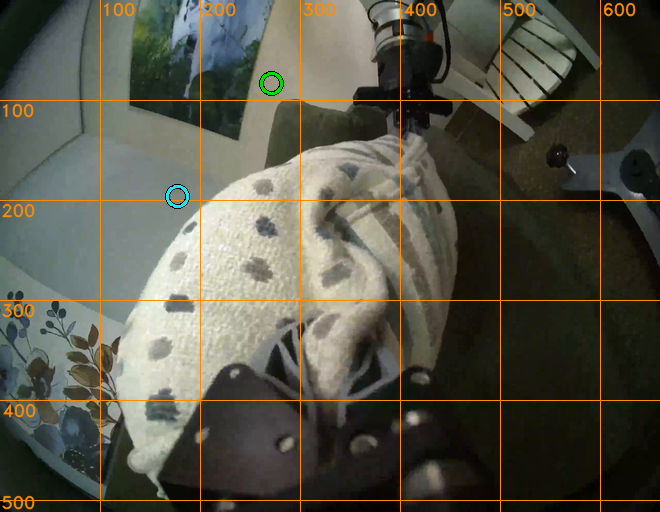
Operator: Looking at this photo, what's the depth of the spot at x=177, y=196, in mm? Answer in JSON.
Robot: {"result_mm": 1503}
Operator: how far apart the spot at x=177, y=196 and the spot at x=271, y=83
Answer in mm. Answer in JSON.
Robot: {"result_mm": 893}
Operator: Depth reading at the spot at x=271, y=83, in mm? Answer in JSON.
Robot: {"result_mm": 1314}
